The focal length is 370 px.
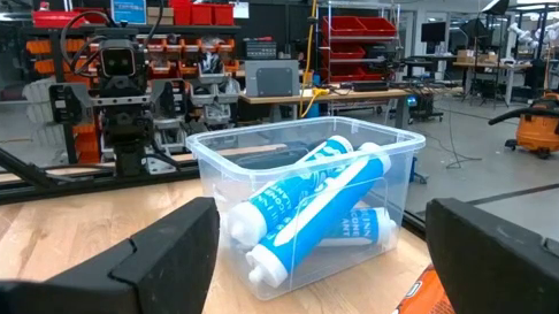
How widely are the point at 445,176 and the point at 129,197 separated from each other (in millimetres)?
2945

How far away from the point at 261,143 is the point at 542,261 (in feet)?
1.507

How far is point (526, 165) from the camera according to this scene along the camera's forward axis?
11.014 feet

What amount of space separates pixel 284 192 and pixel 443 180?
9.633 feet

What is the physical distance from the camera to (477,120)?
5007mm

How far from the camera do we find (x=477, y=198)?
2684 mm

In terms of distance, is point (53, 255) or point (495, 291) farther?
point (53, 255)

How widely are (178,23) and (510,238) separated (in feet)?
7.798

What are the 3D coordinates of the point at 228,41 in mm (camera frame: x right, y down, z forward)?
(-324, -732, 2342)

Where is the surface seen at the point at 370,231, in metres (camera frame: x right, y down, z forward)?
(0.113, 0.092, 0.460)

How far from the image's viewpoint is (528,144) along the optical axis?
145.12 inches

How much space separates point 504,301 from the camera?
7.2cm

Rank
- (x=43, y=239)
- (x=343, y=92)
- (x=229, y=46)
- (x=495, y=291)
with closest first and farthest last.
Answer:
(x=495, y=291) < (x=43, y=239) < (x=229, y=46) < (x=343, y=92)

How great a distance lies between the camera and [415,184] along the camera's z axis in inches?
116.36

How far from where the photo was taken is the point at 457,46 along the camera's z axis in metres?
5.156

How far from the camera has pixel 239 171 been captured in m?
0.342

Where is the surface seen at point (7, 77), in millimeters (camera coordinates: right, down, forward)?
(-3661, -1072, 4988)

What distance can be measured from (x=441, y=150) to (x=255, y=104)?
2.397m

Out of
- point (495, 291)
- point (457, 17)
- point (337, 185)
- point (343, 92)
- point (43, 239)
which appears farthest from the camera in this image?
point (457, 17)

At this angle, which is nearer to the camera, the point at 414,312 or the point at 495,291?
the point at 495,291

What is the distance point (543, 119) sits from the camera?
357.2 cm

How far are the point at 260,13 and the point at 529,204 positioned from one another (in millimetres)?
3491

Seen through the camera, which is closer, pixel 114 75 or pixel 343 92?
pixel 114 75
